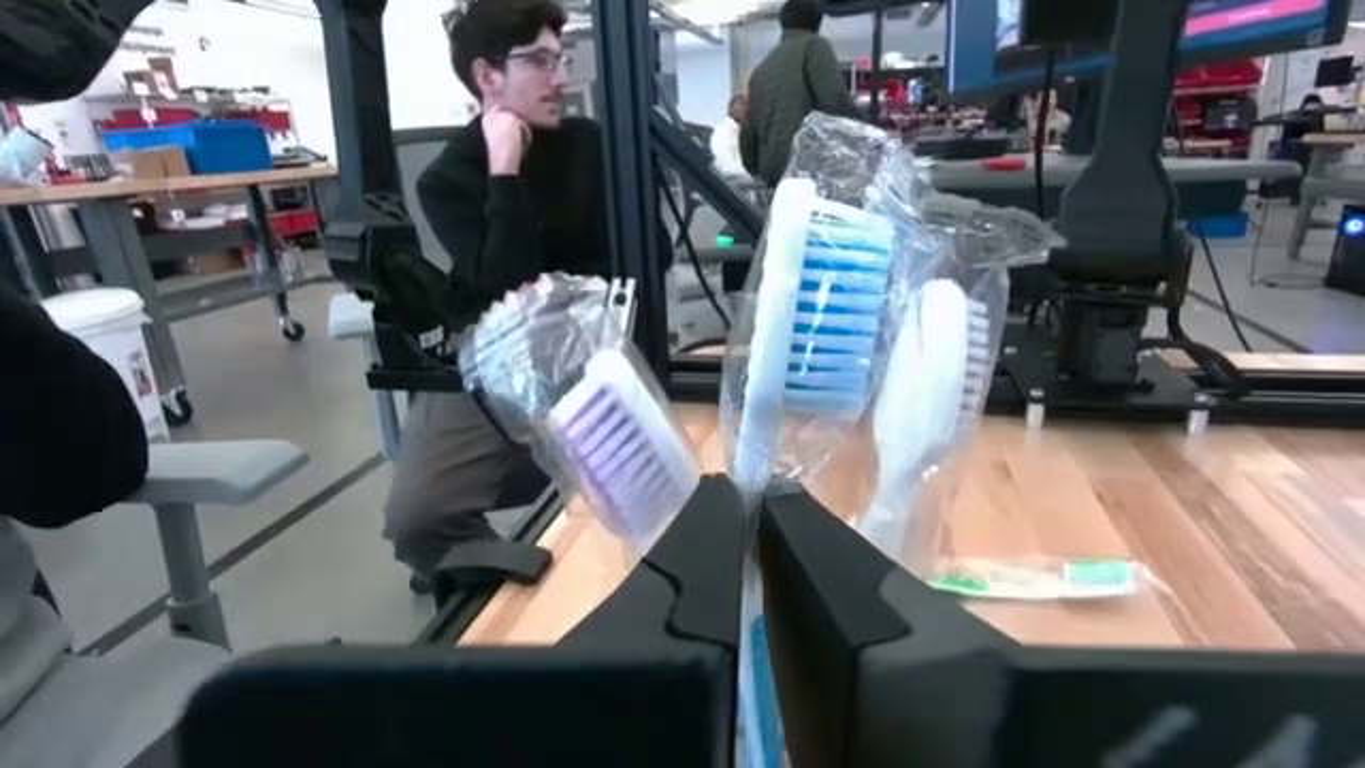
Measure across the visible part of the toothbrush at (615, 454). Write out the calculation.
Real size ≈ 1.7 cm
Opposite edges: (578, 480), (669, 419)
Size in pixels = √((669 − 578)² + (480 − 419)²) = 110 px
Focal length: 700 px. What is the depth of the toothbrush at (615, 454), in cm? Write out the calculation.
Distance = focal length × real size / size in pixels = 700 × 1.7 / 110 = 10.8 cm
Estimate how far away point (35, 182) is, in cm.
259.3
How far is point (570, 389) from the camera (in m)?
0.104
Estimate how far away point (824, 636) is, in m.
0.067
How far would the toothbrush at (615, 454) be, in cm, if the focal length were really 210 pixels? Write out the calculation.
Distance = focal length × real size / size in pixels = 210 × 1.7 / 110 = 3.2 cm
